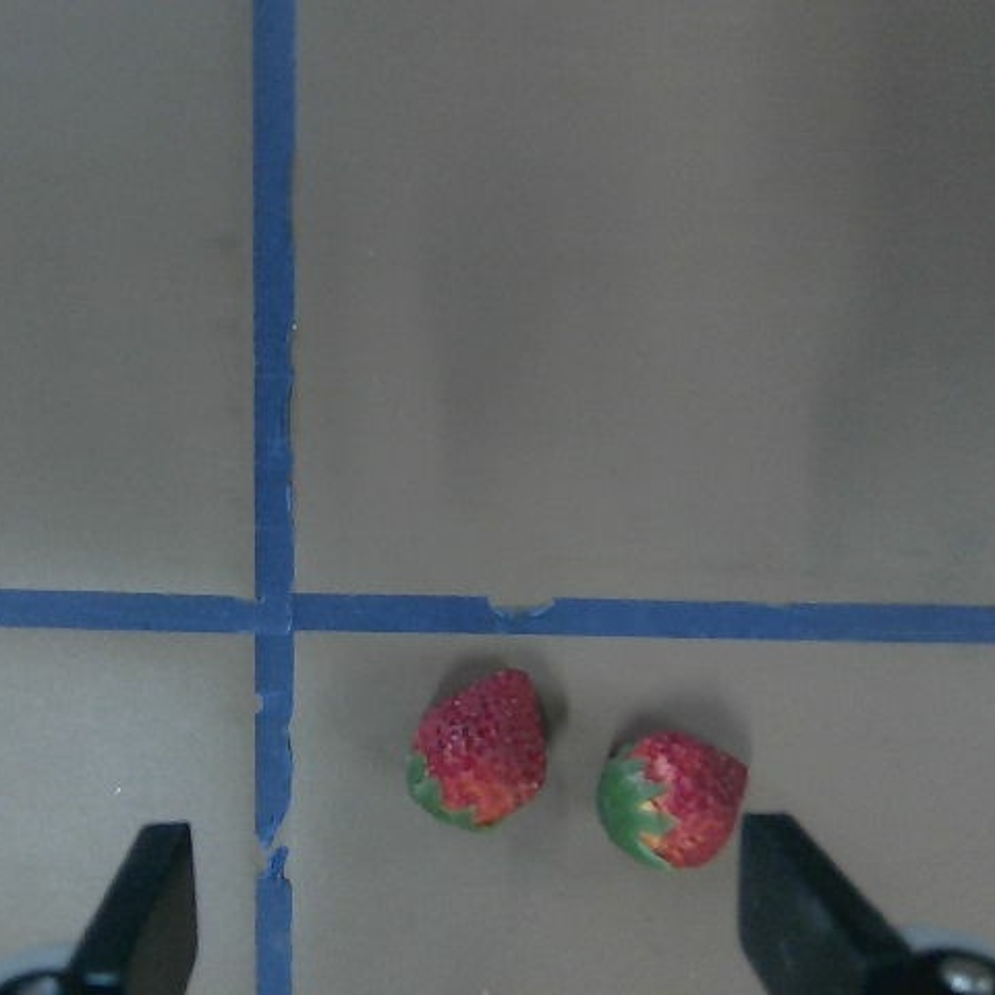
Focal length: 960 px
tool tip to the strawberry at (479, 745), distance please 2.4 inches
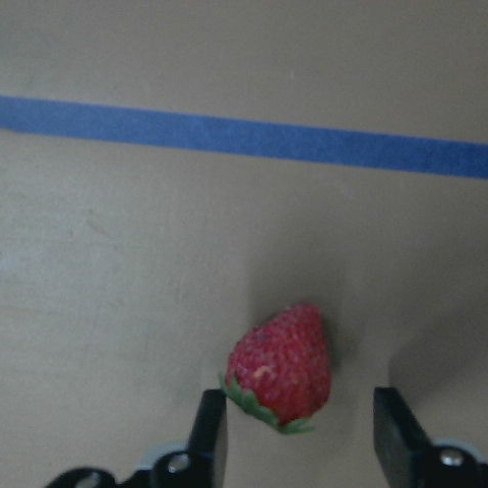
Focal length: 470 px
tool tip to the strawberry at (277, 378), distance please 1.4 inches
